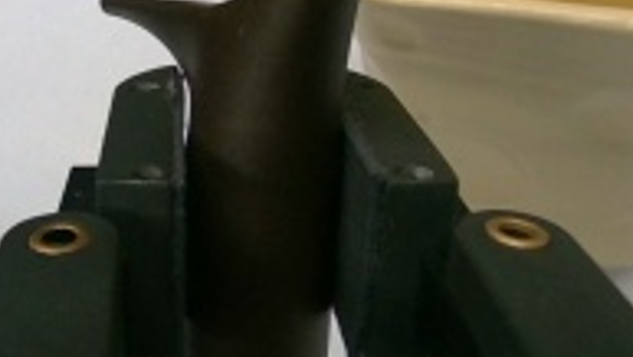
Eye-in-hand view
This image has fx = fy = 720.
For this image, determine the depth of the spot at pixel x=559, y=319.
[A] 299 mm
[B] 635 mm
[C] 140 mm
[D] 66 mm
D
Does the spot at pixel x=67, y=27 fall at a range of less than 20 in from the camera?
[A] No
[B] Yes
B
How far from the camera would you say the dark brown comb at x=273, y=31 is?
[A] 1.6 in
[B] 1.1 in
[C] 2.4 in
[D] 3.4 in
D
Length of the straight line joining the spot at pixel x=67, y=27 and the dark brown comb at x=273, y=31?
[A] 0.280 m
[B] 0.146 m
A
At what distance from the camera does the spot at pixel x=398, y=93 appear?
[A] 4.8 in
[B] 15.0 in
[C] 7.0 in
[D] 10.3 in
C
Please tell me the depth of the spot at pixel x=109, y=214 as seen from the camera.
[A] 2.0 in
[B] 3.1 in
B
